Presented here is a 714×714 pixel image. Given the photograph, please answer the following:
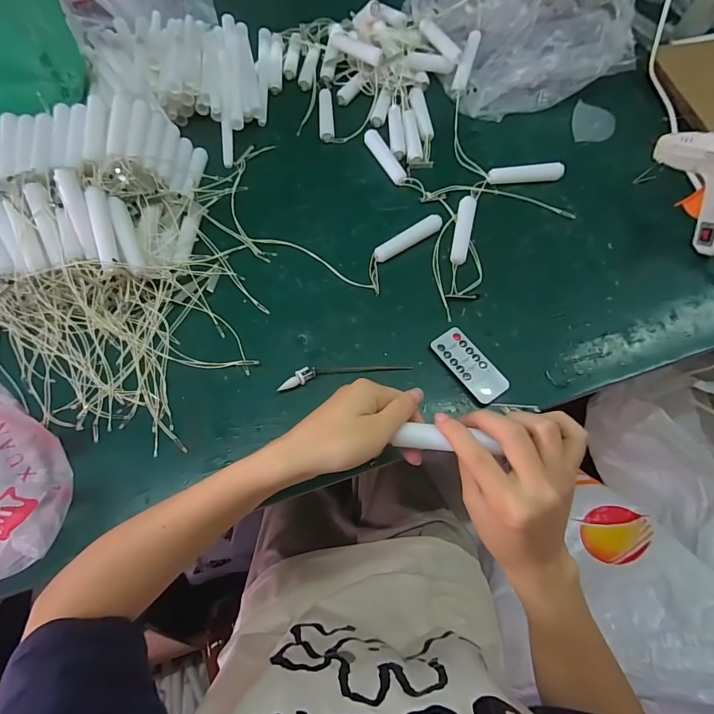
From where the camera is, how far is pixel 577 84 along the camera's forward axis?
57.6 centimetres

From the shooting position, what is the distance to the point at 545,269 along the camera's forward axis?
473mm

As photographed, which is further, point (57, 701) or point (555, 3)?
point (555, 3)

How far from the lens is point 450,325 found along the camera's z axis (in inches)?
17.13

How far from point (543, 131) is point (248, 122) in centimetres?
41.0

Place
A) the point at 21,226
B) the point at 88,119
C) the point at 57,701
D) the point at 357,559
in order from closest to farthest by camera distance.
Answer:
the point at 57,701, the point at 21,226, the point at 88,119, the point at 357,559

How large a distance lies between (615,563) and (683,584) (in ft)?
0.259

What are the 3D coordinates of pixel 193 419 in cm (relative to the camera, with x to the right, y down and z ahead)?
(-16.8, 6.4, 39.2)

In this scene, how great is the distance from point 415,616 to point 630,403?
16.50 inches

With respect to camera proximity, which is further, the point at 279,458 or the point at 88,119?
the point at 88,119

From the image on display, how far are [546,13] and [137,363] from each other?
2.294 feet

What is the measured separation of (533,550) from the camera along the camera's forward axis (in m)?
0.267

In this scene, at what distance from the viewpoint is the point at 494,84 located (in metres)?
0.584

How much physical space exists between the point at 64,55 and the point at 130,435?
1.648 feet

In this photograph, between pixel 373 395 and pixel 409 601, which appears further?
pixel 409 601

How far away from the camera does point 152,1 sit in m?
0.612

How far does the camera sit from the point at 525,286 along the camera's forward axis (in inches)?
18.18

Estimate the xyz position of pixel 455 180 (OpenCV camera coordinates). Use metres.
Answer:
(0.124, -0.224, 0.525)

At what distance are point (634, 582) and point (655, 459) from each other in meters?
0.196

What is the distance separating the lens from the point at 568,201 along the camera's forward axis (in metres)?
0.519

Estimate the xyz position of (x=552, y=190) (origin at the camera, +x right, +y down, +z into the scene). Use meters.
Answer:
(0.245, -0.209, 0.526)

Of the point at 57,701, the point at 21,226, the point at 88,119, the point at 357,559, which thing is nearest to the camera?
the point at 57,701

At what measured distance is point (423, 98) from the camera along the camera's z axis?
57.8 centimetres
